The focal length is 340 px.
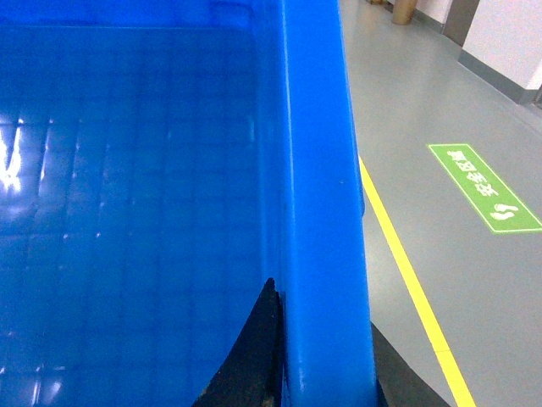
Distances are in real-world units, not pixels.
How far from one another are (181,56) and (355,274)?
0.25 meters

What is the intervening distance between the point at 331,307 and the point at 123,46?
0.917ft

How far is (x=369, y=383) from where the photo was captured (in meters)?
0.06

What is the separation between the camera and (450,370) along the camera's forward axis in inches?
43.19

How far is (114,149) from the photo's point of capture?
0.24 metres

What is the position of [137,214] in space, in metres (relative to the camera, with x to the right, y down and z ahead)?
(-0.094, 0.003, 0.226)

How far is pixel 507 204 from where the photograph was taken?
1.69 meters

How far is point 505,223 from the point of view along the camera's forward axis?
1601 millimetres

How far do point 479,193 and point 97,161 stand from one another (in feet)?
6.28

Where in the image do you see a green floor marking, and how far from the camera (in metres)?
[487,187], 1.790 metres

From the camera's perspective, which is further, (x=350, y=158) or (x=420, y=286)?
(x=420, y=286)

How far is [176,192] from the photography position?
230 millimetres

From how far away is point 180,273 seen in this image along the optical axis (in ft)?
0.71

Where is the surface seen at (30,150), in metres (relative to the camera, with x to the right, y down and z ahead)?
(-0.175, -0.042, 0.235)

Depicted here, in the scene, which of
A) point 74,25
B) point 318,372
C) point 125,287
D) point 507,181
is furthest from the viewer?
point 507,181

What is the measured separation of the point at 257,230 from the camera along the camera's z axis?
0.758ft

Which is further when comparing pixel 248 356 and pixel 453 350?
pixel 453 350

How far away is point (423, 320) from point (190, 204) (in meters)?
1.22
